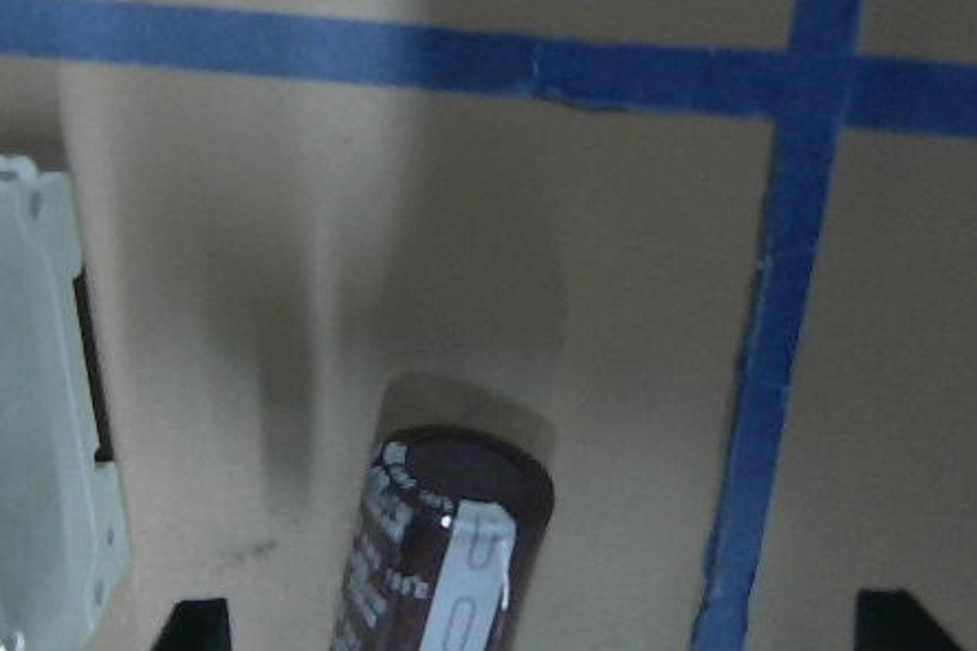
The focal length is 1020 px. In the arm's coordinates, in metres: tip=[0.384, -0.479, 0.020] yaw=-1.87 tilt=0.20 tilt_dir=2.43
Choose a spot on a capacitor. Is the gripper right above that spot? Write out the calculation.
Capacitor: pixel (430, 601)
Going straight down, the gripper lands at: (533, 617)
Error right in the image ≈ -0.016 m
Error up in the image ≈ 0.007 m
Image right, in the arm's axes = (cos(yaw), sin(yaw)) = (cos(-1.87), sin(-1.87)) = (-0.295, -0.956)
Image up, in the arm's axes = (-sin(yaw), cos(yaw)) = (0.956, -0.295)
Move = error right × image right + error up × image up = -0.016 × (-0.295, -0.956) + 0.007 × (0.956, -0.295) = (0.011, 0.013) m
New position = tip + move = (0.384, -0.479) + (0.011, 0.013) = (0.395, -0.466) m
Distance to move = √(0.011² + 0.013²) = 0.017 m
Lined up (within 0.02 m)? 0.017 < 0.02, so yes
